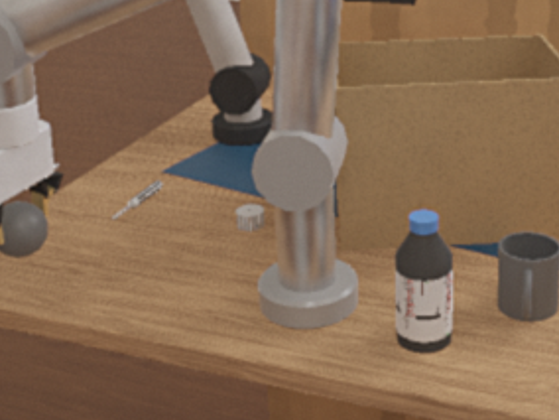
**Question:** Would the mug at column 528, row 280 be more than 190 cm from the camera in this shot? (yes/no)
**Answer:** No.

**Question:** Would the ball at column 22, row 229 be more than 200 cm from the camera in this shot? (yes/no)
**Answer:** No.

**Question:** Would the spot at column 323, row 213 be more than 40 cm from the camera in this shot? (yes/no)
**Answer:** Yes.

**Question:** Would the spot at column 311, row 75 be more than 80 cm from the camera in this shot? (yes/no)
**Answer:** Yes.

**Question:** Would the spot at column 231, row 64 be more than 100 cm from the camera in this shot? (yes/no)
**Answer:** Yes.

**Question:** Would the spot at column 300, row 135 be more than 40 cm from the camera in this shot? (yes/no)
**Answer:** Yes.

